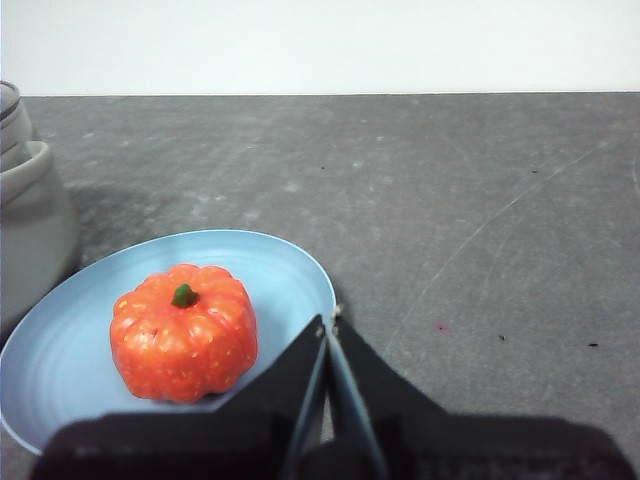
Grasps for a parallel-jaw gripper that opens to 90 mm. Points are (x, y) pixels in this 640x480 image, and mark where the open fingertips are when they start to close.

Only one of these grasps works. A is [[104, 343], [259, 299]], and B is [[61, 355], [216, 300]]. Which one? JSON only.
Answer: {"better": "A", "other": "finger_hits_object"}

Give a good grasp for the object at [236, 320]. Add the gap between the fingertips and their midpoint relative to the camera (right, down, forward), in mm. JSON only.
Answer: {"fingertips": [[100, 363], [260, 303]], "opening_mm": 90, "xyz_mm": [-81, 53, 256]}

